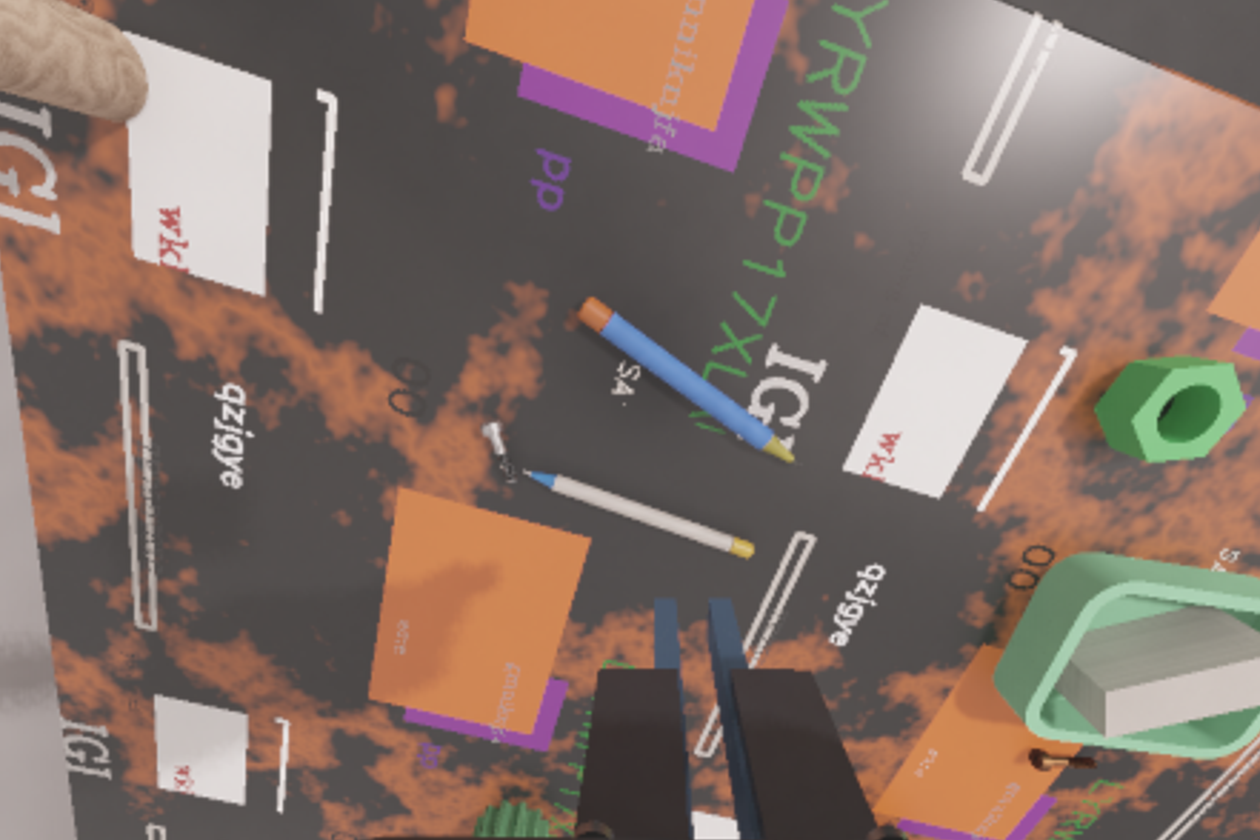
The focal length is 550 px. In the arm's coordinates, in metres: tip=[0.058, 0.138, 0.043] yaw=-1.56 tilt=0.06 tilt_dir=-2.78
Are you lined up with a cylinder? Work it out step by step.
Cylinder: at (18, 38)
Where the gripper would land: (669, 466)
Offset right in the picture ~ -0.186 m
Offset up in the picture ~ 0.146 m
Picture right, in the arm's axes = (cos(yaw), sin(yaw)) = (cos(-1.56), sin(-1.56)) = (0.011, -1.000)
Picture up, in the arm's axes = (-sin(yaw), cos(yaw)) = (1.000, 0.011)
Move = offset right * picture right + offset up * picture up = -0.186 * (0.011, -1.000) + 0.146 * (1.000, 0.011) = (0.144, 0.188) m
Goal = tip + move = (0.058, 0.138) + (0.144, 0.188) = (0.202, 0.326) m
Distance to move = sqrt(0.144**2 + 0.188**2) = 0.237 m
Lined up (within 0.02 m)? 0.237 >= 0.02, so no
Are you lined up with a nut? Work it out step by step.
Nut: at (1184, 415)
Where the gripper would land: (669, 466)
Offset right in the picture ~ 0.218 m
Offset up in the picture ~ 0.024 m
Picture right, in the arm's axes = (cos(yaw), sin(yaw)) = (cos(-1.56), sin(-1.56)) = (0.011, -1.000)
Picture up, in the arm's axes = (-sin(yaw), cos(yaw)) = (1.000, 0.011)
Move = offset right * picture right + offset up * picture up = 0.218 * (0.011, -1.000) + 0.024 * (1.000, 0.011) = (0.026, -0.218) m
Goal = tip + move = (0.058, 0.138) + (0.026, -0.218) = (0.084, -0.080) m
Distance to move = sqrt(0.026**2 + (-0.218)**2) = 0.220 m
Lined up (within 0.02 m)? 0.220 >= 0.02, so no
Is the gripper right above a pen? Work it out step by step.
Pen: at (644, 512)
Where the gripper would land: (669, 466)
Offset right in the picture ~ -0.012 m
Offset up in the picture ~ -0.020 m
Picture right, in the arm's axes = (cos(yaw), sin(yaw)) = (cos(-1.56), sin(-1.56)) = (0.011, -1.000)
Picture up, in the arm's axes = (-sin(yaw), cos(yaw)) = (1.000, 0.011)
Move = offset right * picture right + offset up * picture up = -0.012 * (0.011, -1.000) + (-0.020) * (1.000, 0.011) = (-0.020, 0.012) m
Goal = tip + move = (0.058, 0.138) + (-0.020, 0.012) = (0.038, 0.150) m
Distance to move = sqrt((-0.020)**2 + 0.012**2) = 0.023 m
Lined up (within 0.02 m)? 0.023 >= 0.02, so no
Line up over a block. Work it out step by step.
Block: at (1172, 670)
Where the gripper would land: (669, 466)
Offset right in the picture ~ 0.227 m
Offset up in the picture ~ -0.086 m
Picture right, in the arm's axes = (cos(yaw), sin(yaw)) = (cos(-1.56), sin(-1.56)) = (0.011, -1.000)
Picture up, in the arm's axes = (-sin(yaw), cos(yaw)) = (1.000, 0.011)
Move = offset right * picture right + offset up * picture up = 0.227 * (0.011, -1.000) + (-0.086) * (1.000, 0.011) = (-0.084, -0.228) m
Goal = tip + move = (0.058, 0.138) + (-0.084, -0.228) = (-0.026, -0.090) m
Distance to move = sqrt((-0.084)**2 + (-0.228)**2) = 0.243 m
Lined up before moving (within 0.02 m)? 0.243 >= 0.02, so no
